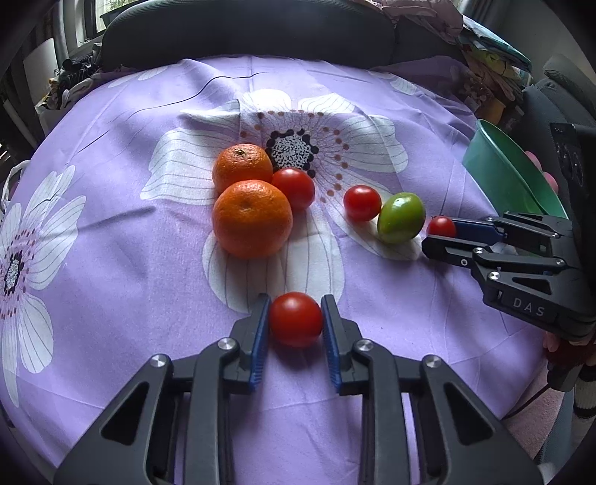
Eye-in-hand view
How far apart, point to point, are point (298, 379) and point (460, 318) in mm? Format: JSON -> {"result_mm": 122}
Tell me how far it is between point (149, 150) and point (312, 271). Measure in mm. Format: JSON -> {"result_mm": 159}
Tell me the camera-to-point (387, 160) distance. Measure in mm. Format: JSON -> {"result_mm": 186}
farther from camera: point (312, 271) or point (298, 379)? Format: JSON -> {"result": "point (312, 271)"}
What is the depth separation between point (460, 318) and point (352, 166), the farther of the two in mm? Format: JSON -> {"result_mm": 57}
